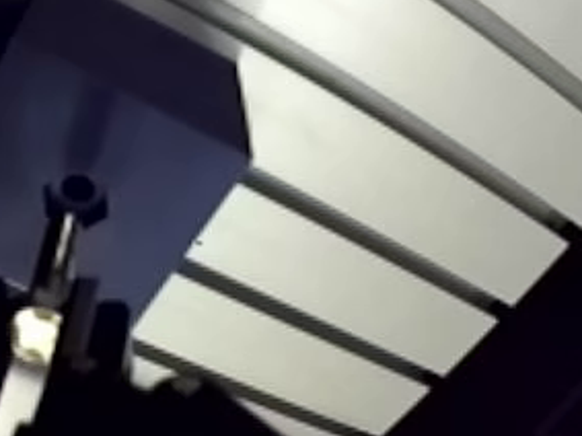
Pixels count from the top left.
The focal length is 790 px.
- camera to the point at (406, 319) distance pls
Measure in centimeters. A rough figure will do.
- Its depth is about 35 cm.
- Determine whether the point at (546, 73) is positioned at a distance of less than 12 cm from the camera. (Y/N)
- N.
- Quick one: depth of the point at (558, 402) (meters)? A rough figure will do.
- 1.87 m or so.
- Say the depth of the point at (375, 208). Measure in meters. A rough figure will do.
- Estimated at 0.32 m.
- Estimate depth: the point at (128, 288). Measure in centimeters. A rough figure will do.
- Somewhere near 24 cm.
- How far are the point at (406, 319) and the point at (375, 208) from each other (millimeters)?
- I get 63 mm.
